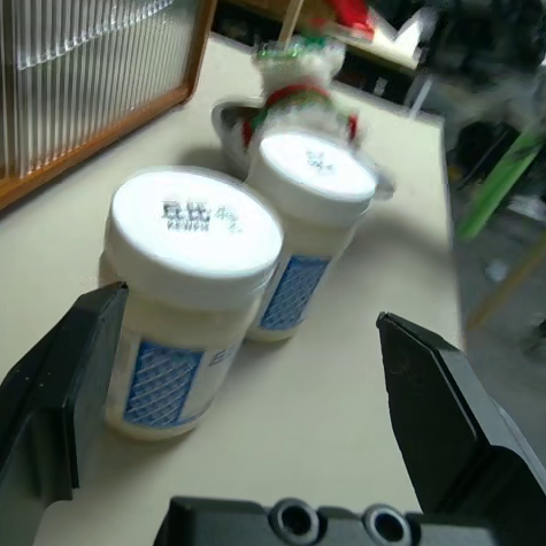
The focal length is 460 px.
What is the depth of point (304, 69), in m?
0.329
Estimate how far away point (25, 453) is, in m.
0.065
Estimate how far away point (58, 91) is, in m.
0.258
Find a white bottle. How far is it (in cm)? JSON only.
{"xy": [193, 244], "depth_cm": 14.2}
